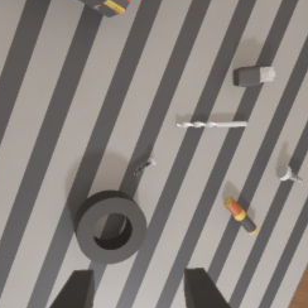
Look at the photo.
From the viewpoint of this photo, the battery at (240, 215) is 14.1 inches away.
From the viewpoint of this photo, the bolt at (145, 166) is 12.6 inches away.
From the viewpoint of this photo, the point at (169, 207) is 13.5 inches away.
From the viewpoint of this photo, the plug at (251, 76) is 12.8 inches away.
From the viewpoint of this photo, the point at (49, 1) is 10.7 inches away.
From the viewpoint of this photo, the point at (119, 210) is 12.1 inches away.
